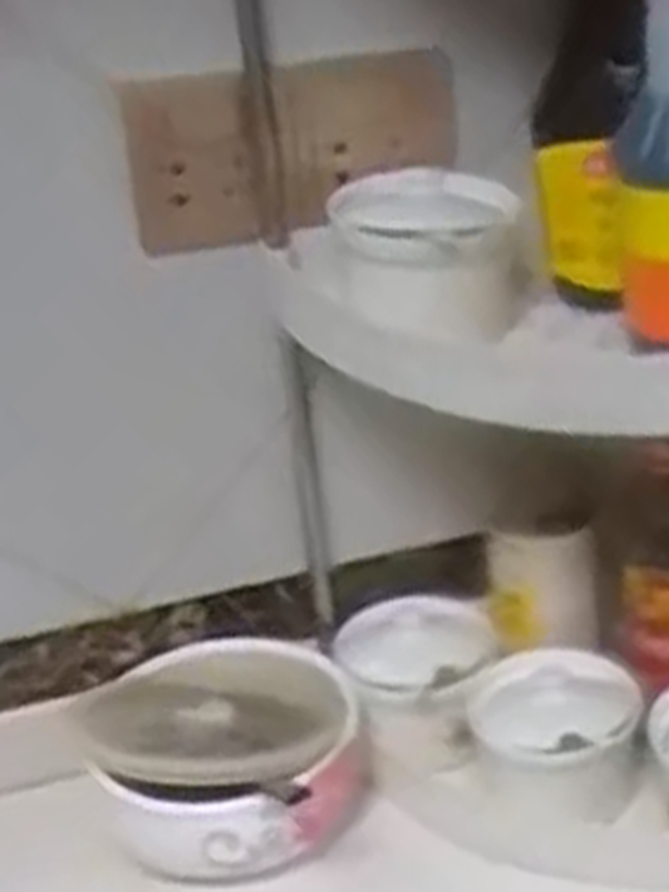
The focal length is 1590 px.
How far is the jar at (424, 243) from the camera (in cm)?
82.9
